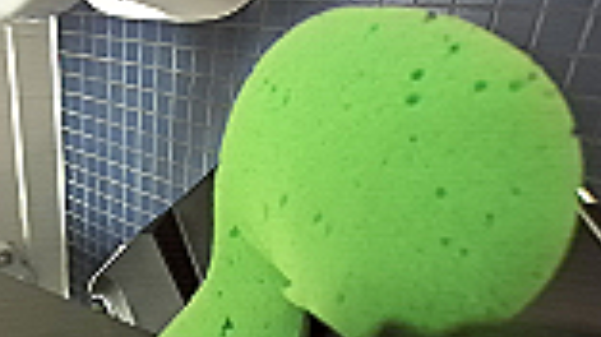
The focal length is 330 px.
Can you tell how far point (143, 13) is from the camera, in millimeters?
697 millimeters
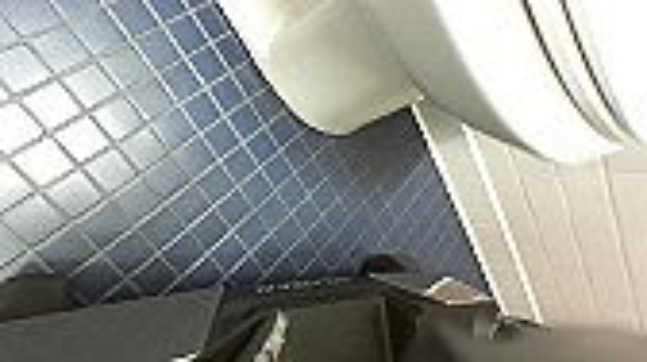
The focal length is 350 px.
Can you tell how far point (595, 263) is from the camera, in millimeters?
793 millimeters
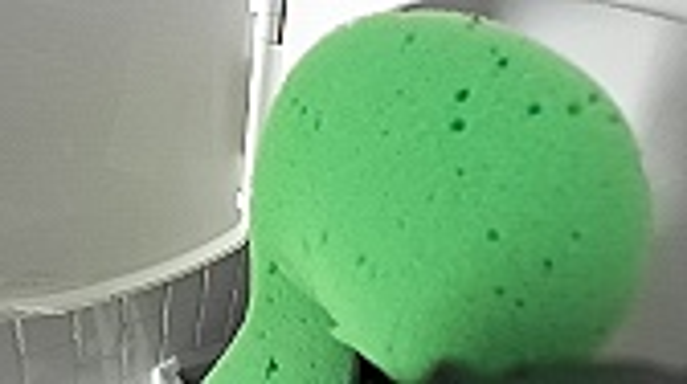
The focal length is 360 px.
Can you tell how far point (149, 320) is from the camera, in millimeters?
762 millimeters
